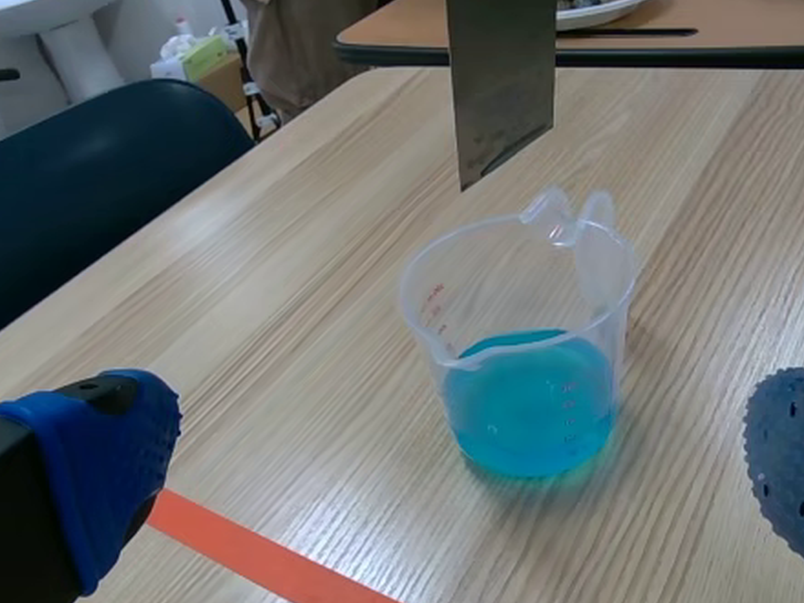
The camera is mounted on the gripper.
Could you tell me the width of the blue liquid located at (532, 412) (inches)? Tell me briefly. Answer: The blue liquid located at (532, 412) measures 2.6in across.
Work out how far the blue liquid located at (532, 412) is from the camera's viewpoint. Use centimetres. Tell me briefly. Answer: The blue liquid located at (532, 412) has a depth from the camera of 27.7cm.
